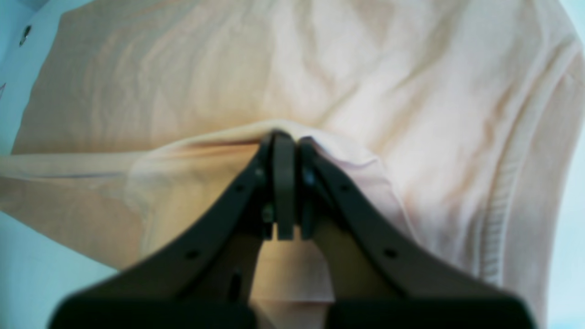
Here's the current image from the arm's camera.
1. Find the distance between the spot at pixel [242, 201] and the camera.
Roughly 7.8 cm.
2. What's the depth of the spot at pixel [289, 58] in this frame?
18.3 cm from the camera.
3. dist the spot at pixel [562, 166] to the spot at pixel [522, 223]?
That's roughly 3.1 cm.
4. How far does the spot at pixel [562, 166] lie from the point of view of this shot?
Around 11.1 cm.
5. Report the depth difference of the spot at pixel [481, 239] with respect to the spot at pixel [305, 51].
I'd say -6.1 cm.
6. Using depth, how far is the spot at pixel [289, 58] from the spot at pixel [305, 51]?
1.3 cm or so.
